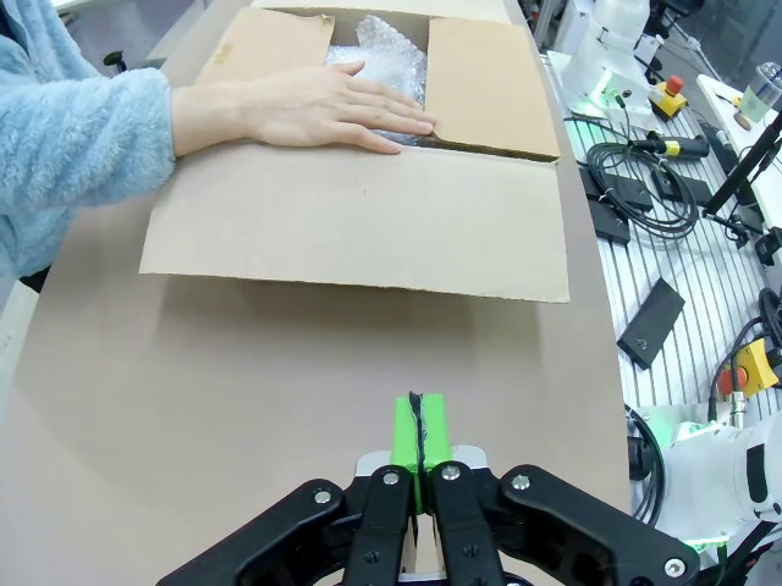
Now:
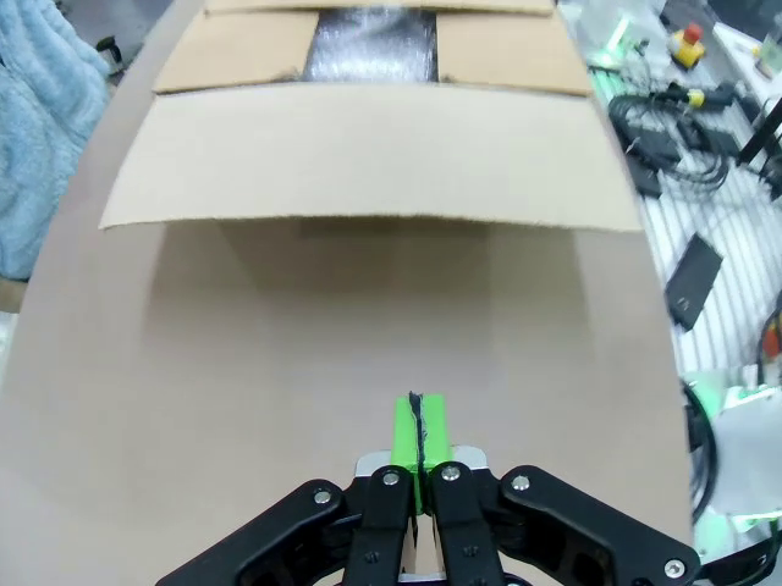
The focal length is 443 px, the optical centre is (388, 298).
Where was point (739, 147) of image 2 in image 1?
[709, 197]
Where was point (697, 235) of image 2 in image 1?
[661, 280]
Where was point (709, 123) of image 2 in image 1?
[682, 174]
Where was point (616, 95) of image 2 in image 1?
[595, 144]
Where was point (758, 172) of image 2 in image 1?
[724, 222]
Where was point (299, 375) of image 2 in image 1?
[291, 394]
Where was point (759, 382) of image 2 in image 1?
[710, 418]
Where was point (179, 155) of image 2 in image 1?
[197, 198]
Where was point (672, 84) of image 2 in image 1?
[650, 134]
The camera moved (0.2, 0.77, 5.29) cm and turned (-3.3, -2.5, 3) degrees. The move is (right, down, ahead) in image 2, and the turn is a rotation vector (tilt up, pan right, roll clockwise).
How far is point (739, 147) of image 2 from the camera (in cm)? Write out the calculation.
Match in image 1: (709, 197)
Lens distortion: too large to triangulate
Estimated depth ≈ 60.8 cm
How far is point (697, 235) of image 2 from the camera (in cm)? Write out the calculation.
Match in image 1: (661, 280)
Lens distortion: too large to triangulate
Estimated depth ≈ 52.5 cm
